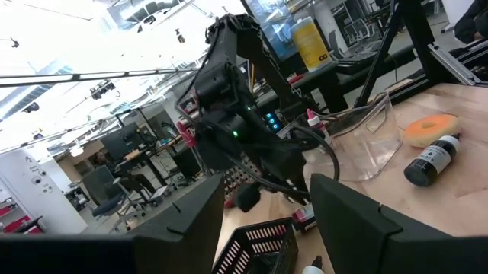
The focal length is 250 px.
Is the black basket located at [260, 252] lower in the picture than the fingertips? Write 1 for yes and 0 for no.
1
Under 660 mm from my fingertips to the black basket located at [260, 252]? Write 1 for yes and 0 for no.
1
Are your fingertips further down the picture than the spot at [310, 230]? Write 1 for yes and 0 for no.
0
